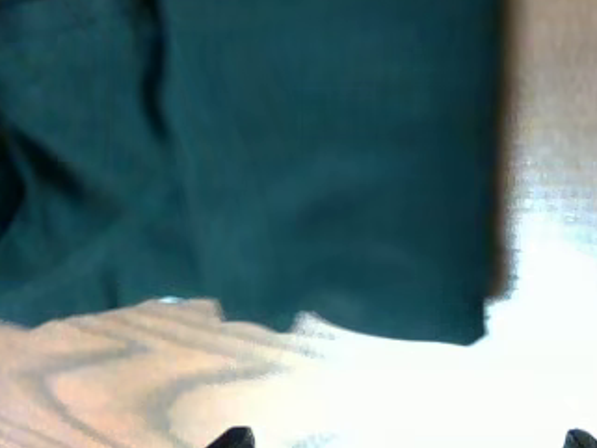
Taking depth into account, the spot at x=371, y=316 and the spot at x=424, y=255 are 0.038 metres apart.
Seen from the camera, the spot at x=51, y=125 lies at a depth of 0.330 metres.
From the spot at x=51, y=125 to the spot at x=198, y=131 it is 0.095 metres.
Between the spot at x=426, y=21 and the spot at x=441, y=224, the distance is 0.076 metres.
